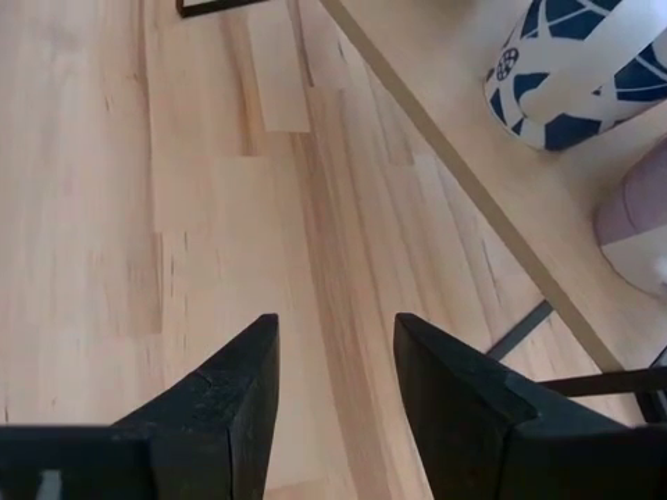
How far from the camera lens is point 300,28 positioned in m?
0.44

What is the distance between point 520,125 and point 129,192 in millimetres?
259

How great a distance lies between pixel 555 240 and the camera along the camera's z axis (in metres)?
0.24

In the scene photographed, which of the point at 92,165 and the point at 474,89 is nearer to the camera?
the point at 474,89

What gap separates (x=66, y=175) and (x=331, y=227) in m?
0.20

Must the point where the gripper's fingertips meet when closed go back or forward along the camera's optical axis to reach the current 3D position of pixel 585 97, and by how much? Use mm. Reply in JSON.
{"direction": "forward", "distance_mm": 105}

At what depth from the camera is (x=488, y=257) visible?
16.23 inches

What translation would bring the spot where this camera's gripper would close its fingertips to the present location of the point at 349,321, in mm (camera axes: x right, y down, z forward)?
(9, 34, 231)

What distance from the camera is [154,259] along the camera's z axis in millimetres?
305

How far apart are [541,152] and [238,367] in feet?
0.79

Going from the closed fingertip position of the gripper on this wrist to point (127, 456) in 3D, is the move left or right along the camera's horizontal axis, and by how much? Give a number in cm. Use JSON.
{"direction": "left", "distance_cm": 1.8}

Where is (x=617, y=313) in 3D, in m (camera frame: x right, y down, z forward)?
(0.140, 0.031, 0.232)

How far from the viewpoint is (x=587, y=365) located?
404 millimetres

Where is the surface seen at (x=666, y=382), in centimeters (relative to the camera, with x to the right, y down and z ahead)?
(14.2, 5.7, 20.2)

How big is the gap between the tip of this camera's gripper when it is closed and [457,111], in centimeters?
18.2

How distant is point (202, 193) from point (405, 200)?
0.18 m

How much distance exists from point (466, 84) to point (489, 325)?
20.7cm

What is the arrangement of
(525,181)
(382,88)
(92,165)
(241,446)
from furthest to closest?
(382,88), (92,165), (525,181), (241,446)

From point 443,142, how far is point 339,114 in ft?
0.64

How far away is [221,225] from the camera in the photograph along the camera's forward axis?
0.33 metres

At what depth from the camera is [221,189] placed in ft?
1.13

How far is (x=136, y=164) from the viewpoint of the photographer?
12.89 inches

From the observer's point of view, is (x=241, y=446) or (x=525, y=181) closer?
(x=241, y=446)

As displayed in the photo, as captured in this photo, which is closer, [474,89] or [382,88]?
[474,89]

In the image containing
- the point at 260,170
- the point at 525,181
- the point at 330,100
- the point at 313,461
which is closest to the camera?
the point at 525,181

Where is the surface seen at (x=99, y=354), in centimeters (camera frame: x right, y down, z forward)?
(-14.6, 6.6, 26.9)

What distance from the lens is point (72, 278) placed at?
0.28 m
